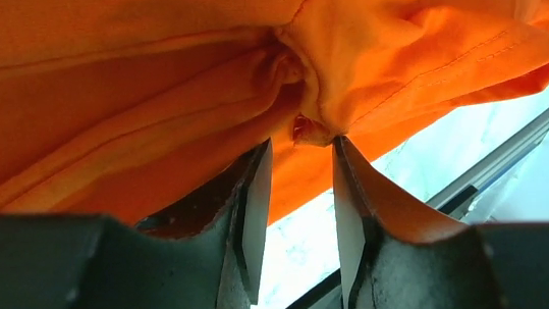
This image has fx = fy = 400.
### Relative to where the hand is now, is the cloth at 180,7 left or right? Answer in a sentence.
In the photo, the cloth at 180,7 is found to the left of the gripper.

